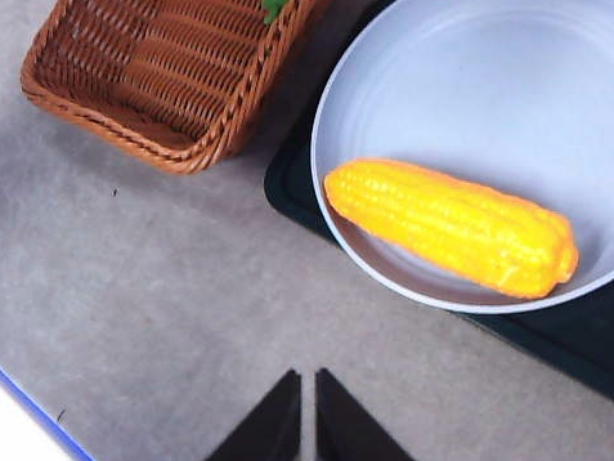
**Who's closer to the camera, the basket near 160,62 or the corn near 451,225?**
corn

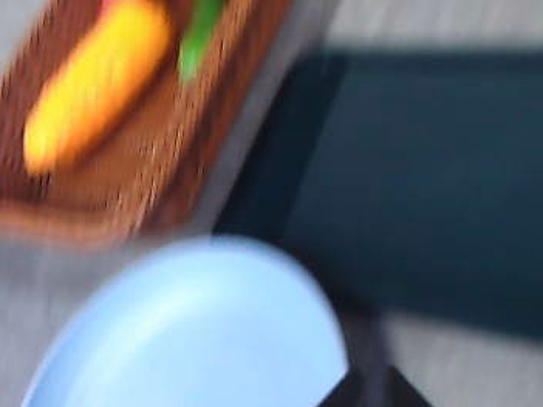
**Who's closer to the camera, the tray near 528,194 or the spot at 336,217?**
tray near 528,194

